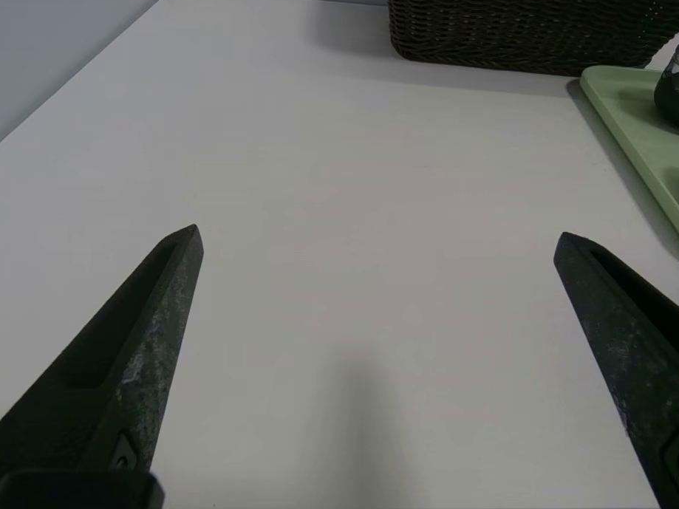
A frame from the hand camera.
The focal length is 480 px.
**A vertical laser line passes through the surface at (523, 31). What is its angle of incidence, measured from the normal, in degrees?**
~71°

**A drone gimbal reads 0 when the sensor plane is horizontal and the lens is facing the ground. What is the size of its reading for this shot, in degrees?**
~46°

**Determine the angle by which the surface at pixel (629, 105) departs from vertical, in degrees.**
~88°

